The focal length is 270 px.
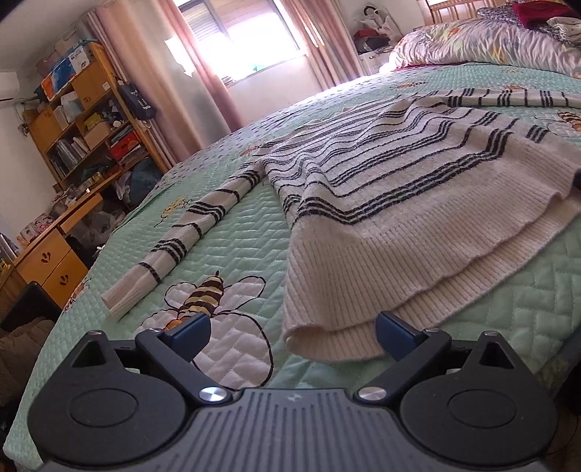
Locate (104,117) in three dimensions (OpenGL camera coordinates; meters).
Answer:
(-1.625, 1.148, -1.696)

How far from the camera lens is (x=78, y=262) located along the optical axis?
1158 millimetres

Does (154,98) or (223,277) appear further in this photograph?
(154,98)

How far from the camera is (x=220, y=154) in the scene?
1.08 m

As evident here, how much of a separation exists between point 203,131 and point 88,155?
3.446ft

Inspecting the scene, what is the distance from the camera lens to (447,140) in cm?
27.2

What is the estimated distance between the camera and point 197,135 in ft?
6.78

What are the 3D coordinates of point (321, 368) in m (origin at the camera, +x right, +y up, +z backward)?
(0.015, -0.066, -0.142)

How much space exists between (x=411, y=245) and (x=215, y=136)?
7.746 ft

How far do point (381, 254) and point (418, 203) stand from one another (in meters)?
0.07

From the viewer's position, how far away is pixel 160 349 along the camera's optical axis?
0.08 m

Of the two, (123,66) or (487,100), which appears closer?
(487,100)

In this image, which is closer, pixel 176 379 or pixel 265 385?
pixel 176 379

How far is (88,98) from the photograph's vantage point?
4.846 ft

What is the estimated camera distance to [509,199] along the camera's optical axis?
0.529 feet

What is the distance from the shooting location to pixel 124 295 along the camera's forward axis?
0.31 m

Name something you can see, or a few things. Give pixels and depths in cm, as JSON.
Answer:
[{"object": "striped sweater", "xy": [381, 189], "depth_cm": 24.6}, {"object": "bed", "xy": [218, 232], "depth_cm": 36.7}]

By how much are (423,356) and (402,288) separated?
7.9cm
